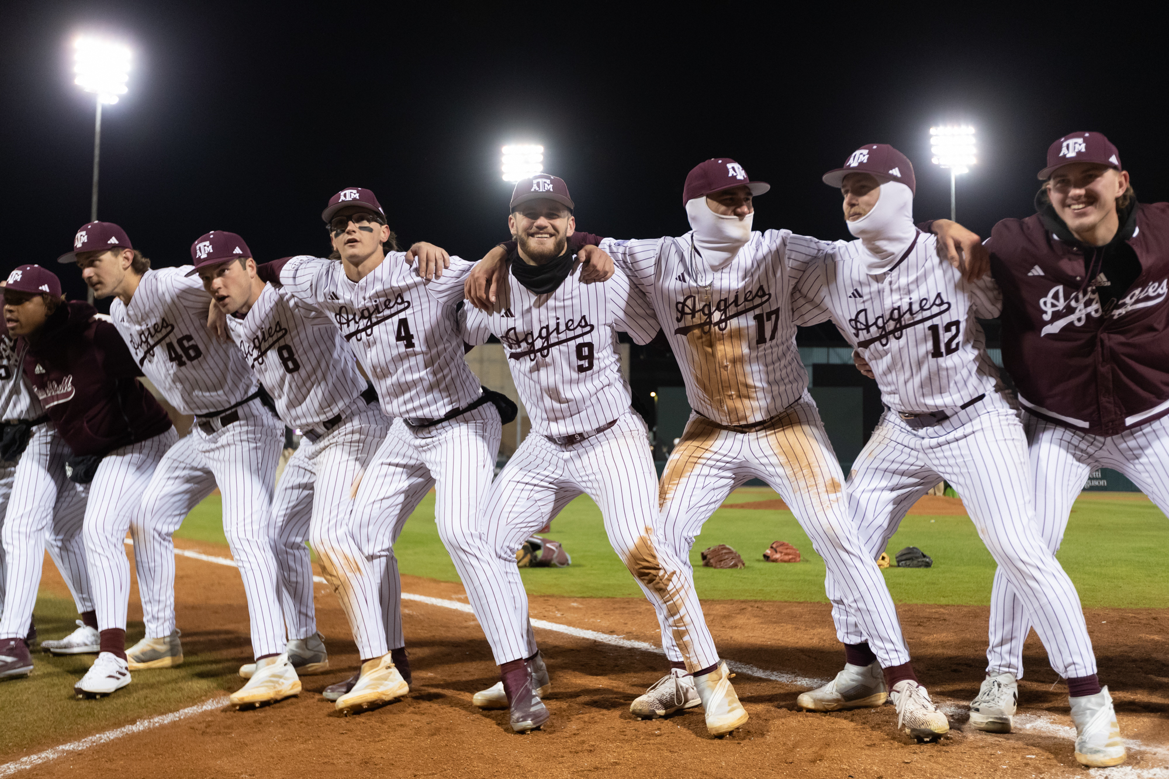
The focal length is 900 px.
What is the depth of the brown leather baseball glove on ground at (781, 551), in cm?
935.2
